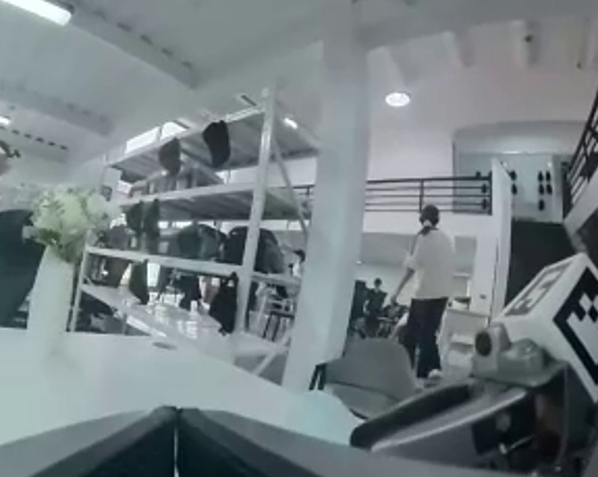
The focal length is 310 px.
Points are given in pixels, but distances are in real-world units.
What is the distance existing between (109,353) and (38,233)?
0.960 ft

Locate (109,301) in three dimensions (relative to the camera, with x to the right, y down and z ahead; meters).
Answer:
(-1.366, 0.473, 1.980)

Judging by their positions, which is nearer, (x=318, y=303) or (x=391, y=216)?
(x=318, y=303)

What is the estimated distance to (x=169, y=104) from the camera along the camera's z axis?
309.0cm

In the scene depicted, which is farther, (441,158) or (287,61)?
(441,158)

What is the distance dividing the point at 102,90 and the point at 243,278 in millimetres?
3110

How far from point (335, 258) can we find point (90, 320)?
2.750m

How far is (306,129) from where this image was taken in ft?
6.211

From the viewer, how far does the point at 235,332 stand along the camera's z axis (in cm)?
137.1

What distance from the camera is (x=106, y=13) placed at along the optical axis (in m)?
1.904

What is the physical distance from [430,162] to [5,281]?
811.6cm

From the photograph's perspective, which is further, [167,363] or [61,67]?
[61,67]

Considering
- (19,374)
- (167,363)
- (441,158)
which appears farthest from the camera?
(441,158)

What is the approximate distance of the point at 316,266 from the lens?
176.5cm

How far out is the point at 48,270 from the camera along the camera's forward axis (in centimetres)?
40.5

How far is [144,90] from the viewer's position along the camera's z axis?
3045 mm

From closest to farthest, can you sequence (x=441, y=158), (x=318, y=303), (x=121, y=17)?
(x=318, y=303) → (x=121, y=17) → (x=441, y=158)

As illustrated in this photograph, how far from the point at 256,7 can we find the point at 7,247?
7.564ft

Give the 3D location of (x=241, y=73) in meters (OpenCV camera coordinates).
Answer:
(-0.400, -1.395, 2.504)

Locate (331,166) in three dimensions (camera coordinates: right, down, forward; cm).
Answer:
(19.0, -40.3, 185.8)

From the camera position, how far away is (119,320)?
9.266 ft

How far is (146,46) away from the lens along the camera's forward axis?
7.570 feet

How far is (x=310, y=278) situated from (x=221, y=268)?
0.519 meters
